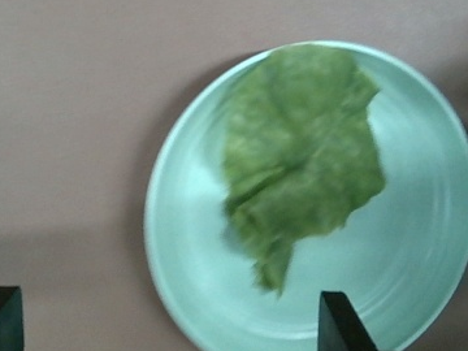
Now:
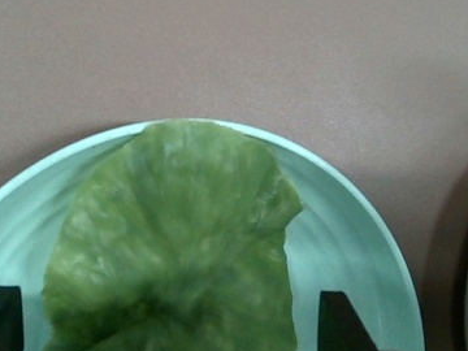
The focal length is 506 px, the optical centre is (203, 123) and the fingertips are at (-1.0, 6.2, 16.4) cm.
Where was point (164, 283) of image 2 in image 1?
[293, 150]
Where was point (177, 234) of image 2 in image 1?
[298, 118]
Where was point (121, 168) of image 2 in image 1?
[257, 82]
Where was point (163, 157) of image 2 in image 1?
[282, 71]
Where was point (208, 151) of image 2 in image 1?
[311, 62]
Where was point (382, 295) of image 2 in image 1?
[442, 142]
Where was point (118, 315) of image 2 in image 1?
[268, 173]
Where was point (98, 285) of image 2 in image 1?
[254, 156]
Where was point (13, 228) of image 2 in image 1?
[195, 130]
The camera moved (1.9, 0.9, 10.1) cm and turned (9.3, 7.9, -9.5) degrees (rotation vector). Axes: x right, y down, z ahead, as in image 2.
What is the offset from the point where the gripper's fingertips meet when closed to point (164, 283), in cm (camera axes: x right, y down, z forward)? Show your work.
Same point in image 1: (293, 150)
Lens distortion: small
Corrected for the turn = (293, 150) rotated by (-9.3, -7.9, 9.5) degrees = (211, 242)
Shift in x = 211 - 164 = 47 px
Pixels from centre = 211 - 203 = 8 px
Depth = (focal length * move right - pixels from centre * move ahead) / shift = (506 * 1.9 - 8 * 10.1) / 47 = (961.4 - 80.8) / 47 = 880.6 / 47 = 18.7 cm
Right of the camera = (x - centre x) * depth / focal length = (164 - 203) * 18.7 / 506 = -1.4 cm
Down from the camera = (y - centre y) * depth / focal length = (283 - 123) * 18.7 / 506 = 5.9 cm
From the fingertips = (right, down, depth) - fingertips = (-1.4, 5.9, 18.7) - (-1.0, 6.2, 16.4) = (-0.4, -0.3, 2.3) cm
Between the fingers? no
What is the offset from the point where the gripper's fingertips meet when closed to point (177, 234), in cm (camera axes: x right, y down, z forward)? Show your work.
Same point in image 1: (298, 118)
Lens distortion: small
Corrected for the turn = (298, 118) rotated by (-9.3, -7.9, 9.5) degrees = (221, 210)
Shift in x = 221 - 177 = 44 px
Pixels from centre = 221 - 203 = 18 px
Depth = (focal length * move right - pixels from centre * move ahead) / shift = (506 * 1.9 - 18 * 10.1) / 44 = (961.4 - 181.8) / 44 = 779.6 / 44 = 17.7 cm
Right of the camera = (x - centre x) * depth / focal length = (177 - 203) * 17.7 / 506 = -0.9 cm
Down from the camera = (y - centre y) * depth / focal length = (234 - 123) * 17.7 / 506 = 3.9 cm
From the fingertips = (right, down, depth) - fingertips = (-0.9, 3.9, 17.7) - (-1.0, 6.2, 16.4) = (0.1, -2.3, 1.3) cm
Between the fingers? no
